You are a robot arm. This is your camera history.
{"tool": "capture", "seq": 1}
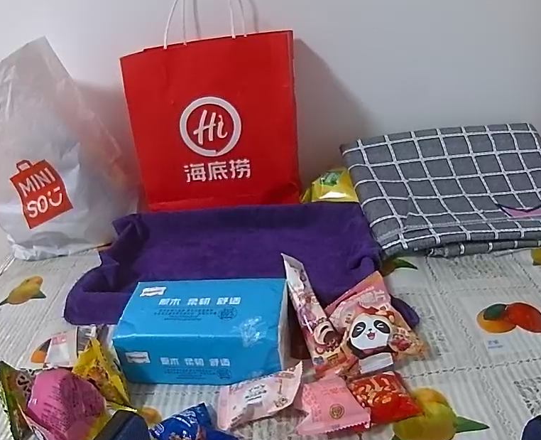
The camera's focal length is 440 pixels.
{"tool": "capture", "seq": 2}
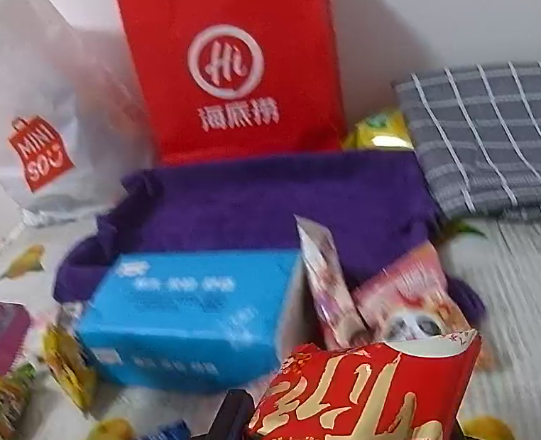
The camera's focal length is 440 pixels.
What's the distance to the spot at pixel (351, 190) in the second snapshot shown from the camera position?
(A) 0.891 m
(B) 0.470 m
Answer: B
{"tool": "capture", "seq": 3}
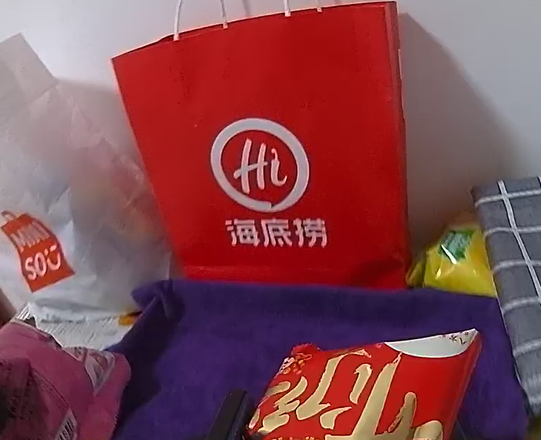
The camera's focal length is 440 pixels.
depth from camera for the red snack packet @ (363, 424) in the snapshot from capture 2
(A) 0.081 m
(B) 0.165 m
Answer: A
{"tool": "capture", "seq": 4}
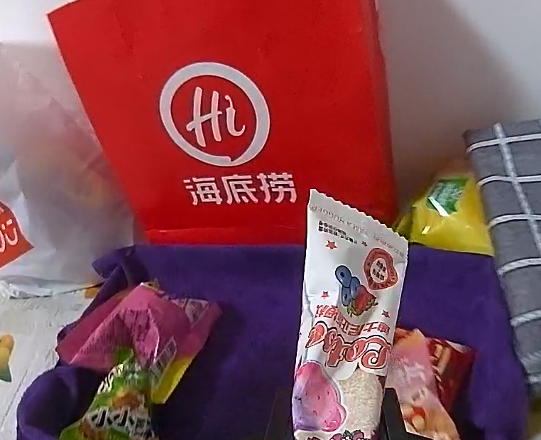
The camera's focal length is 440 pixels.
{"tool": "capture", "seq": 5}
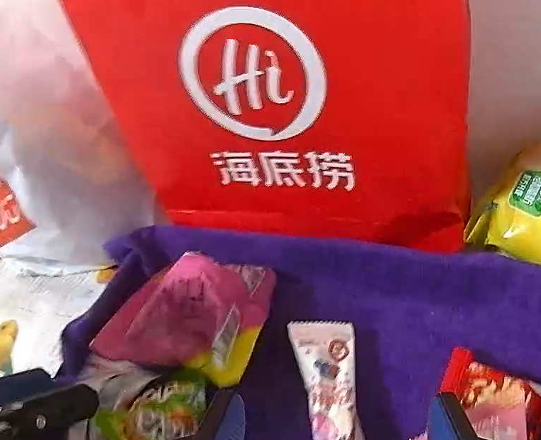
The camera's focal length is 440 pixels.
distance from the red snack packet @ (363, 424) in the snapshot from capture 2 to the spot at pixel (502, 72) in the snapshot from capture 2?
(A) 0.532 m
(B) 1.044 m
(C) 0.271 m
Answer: A
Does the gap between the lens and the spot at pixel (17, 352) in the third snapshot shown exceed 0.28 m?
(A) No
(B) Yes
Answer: A
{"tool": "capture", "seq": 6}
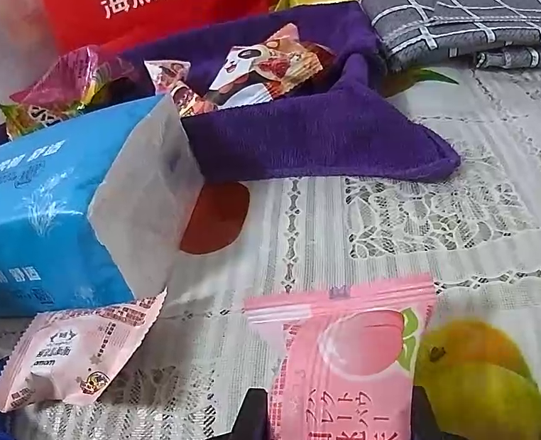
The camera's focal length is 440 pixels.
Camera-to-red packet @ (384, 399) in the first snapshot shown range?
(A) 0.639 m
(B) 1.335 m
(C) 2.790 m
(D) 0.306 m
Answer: D
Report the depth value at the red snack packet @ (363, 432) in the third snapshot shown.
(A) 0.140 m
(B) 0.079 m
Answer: B
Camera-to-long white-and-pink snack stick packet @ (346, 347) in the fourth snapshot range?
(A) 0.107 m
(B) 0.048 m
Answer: A
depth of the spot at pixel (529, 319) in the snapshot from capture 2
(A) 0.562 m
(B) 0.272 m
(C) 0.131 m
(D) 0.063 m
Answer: B
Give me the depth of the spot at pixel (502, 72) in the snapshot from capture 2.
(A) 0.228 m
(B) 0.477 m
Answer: B
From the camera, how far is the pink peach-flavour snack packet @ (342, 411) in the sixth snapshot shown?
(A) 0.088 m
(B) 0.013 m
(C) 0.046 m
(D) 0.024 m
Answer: A
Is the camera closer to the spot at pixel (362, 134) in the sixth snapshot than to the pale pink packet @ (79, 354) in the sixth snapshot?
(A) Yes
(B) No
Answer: B
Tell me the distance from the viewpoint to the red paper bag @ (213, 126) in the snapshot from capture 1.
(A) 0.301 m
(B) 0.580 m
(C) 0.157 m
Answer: B
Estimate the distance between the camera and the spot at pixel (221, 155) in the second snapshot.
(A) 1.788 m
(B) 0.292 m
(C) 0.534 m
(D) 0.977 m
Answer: C
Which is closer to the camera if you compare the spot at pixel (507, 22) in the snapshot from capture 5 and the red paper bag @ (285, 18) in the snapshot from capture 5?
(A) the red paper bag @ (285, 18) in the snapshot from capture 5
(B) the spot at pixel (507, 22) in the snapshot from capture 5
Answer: A
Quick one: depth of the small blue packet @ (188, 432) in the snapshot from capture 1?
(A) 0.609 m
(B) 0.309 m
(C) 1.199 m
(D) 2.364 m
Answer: B
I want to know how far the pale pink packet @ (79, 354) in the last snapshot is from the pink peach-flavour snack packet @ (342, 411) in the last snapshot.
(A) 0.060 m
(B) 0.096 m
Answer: B
